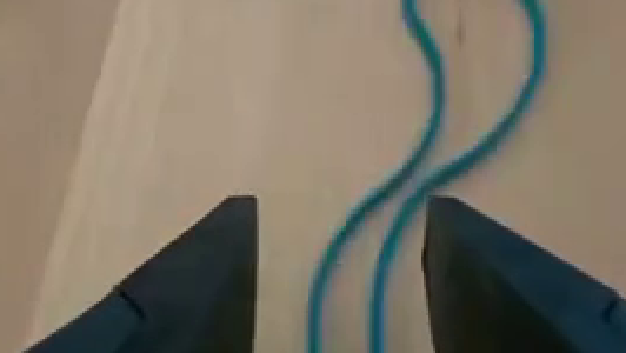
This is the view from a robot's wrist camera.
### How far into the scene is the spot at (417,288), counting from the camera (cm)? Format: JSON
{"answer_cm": 14.0}

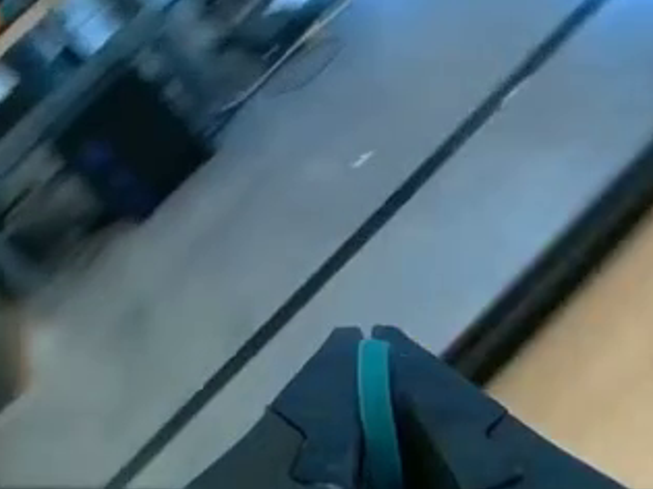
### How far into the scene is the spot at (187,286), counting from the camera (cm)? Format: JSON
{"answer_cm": 203.6}

